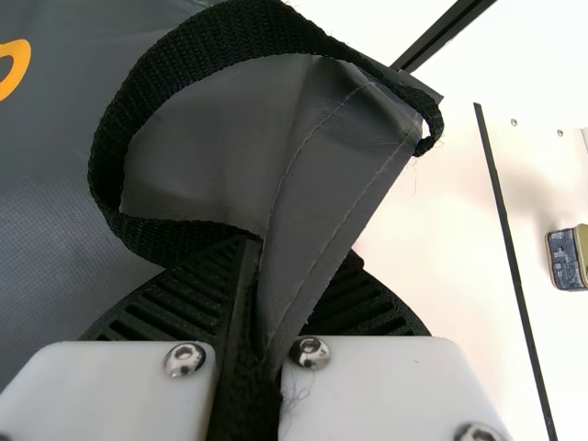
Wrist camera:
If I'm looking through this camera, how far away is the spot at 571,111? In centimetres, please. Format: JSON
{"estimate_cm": 64.2}

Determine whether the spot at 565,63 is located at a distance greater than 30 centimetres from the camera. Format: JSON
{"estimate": true}

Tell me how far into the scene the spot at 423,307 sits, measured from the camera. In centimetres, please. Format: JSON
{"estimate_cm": 42.9}

